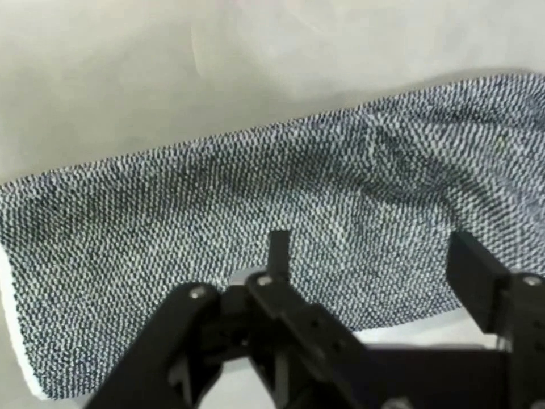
[request] From where this photo was taken, how far away is the towel at pixel x=160, y=255, in centimeters?
[reply] 24.9 centimetres
[request] Can you estimate how far the towel at pixel x=160, y=255 is from the spot at x=85, y=32, in centimeters?
[reply] 14.0 centimetres
[request] If I'm looking through this camera, how far away is the spot at x=394, y=159, in centimeters?
[reply] 24.9 centimetres
[request] Give me the direct distance from the spot at x=285, y=34 to the spot at x=407, y=54. Answer in centimeters.
[reply] 7.8 centimetres
[request] I want to know how far the spot at x=319, y=180 is from the spot at x=385, y=72. Answer in centimeters.
[reply] 8.0 centimetres
[request] What's the spatial distance between the spot at x=466, y=133 and the spot at x=394, y=159, in centimeters?
[reply] 4.8 centimetres
[request] Looking at this photo, what's the depth of the spot at x=407, y=54, in centimeters?
[reply] 25.8 centimetres
[request] What's the range from the camera to the spot at x=85, y=32, in centimeters?
[reply] 25.5 centimetres
